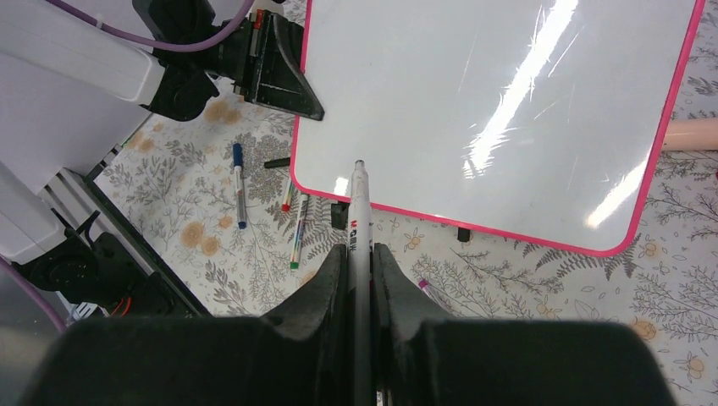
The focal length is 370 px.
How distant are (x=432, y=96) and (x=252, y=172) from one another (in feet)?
0.983

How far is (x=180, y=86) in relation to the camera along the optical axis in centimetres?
42.0

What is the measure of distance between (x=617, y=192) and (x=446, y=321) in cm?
34.8

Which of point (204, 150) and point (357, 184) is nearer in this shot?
point (357, 184)

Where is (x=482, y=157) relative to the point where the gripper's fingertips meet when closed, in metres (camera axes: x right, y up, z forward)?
(0.117, 0.066, 0.206)

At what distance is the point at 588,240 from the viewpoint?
324 millimetres

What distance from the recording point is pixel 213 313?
1.562 ft

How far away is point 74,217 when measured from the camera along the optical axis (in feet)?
2.016

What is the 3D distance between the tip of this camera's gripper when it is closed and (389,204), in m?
0.250

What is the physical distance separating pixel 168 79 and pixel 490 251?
0.410 meters

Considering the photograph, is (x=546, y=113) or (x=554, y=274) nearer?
(x=546, y=113)

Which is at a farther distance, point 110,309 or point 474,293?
point 110,309

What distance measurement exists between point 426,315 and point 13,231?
467 mm

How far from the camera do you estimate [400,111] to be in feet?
1.245

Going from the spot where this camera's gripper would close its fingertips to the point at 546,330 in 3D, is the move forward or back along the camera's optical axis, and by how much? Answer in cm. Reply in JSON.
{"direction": "back", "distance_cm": 11.6}

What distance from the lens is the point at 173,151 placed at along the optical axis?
610 millimetres

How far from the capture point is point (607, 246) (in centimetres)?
31.9

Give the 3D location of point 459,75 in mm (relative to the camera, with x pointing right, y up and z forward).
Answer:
(94, 128, 355)

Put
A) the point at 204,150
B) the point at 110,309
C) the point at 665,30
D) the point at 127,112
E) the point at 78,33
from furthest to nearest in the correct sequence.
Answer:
the point at 127,112 → the point at 204,150 → the point at 110,309 → the point at 78,33 → the point at 665,30

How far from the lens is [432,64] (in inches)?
14.28

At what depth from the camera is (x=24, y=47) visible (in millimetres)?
309

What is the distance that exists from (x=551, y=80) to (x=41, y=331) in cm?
74.7

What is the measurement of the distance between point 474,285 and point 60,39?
464 millimetres

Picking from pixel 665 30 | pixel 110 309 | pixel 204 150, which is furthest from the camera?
pixel 204 150

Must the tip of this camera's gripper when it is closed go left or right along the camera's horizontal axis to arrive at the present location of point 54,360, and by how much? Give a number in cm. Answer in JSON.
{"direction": "left", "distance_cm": 2.6}

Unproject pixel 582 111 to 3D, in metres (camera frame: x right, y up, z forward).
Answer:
(0.191, 0.084, 0.316)

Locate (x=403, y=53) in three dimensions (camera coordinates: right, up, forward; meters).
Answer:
(0.042, 0.156, 0.372)
